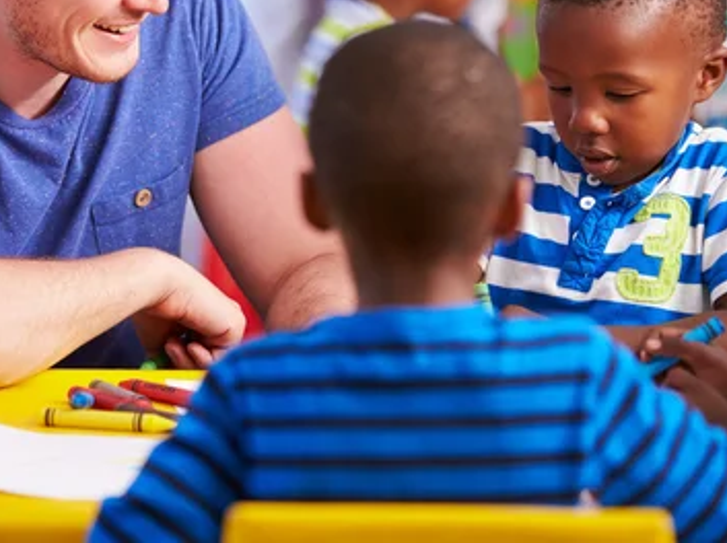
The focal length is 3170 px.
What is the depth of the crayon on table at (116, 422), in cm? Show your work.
Edge pixels: (42, 416), (174, 425)
True span ≈ 8.4 cm
Apparent span = √((174 - 42)² + (425 - 416)²) = 132 px
Distance from the camera = focal length × true span / apparent span = 3170 × 8.4 / 132 = 201.7 cm
